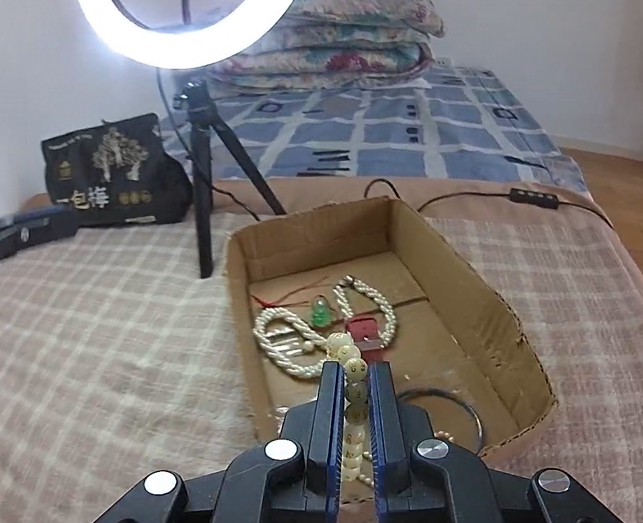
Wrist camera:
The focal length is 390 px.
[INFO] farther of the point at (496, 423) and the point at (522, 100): point at (522, 100)
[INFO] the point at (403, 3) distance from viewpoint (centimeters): 81.8
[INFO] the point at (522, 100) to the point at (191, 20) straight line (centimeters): 145.5
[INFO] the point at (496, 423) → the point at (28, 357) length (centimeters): 44.5
